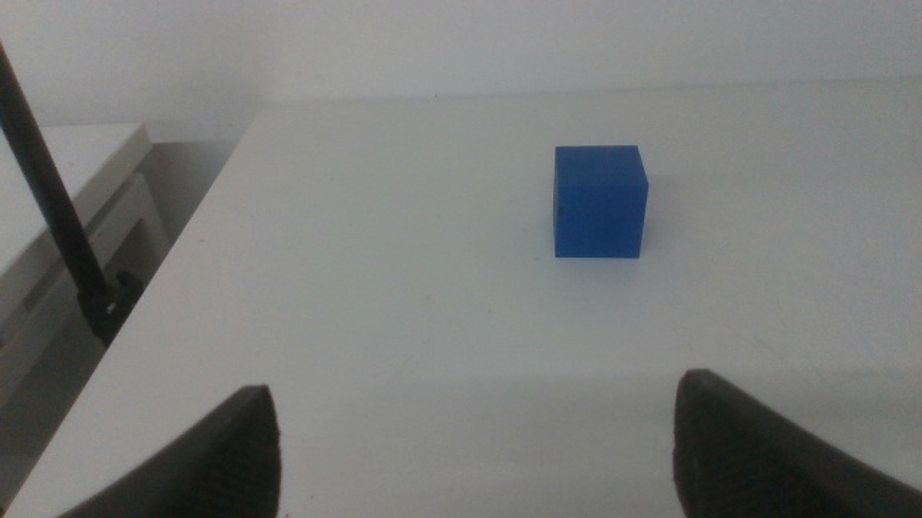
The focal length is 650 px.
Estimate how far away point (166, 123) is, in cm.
61.7
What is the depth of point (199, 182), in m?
0.651
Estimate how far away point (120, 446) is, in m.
0.280
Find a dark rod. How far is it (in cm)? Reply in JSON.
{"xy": [43, 192], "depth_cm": 39.3}
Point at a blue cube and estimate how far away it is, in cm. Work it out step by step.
Position in the image: (600, 177)
Edges: (600, 147), (600, 256)
Size in pixels = 256 - 147 = 109 px
Physical size ≈ 6.4 cm
Distance = focal length * physical size / size in pixels = 650 * 6.4 / 109 = 38.2 cm
